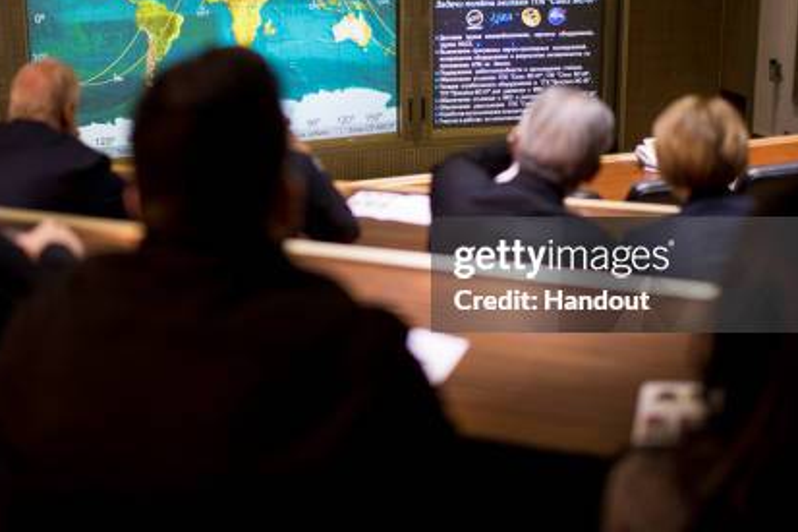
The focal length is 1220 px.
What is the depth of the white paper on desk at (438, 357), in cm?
208.8
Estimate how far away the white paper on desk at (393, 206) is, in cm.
370.5
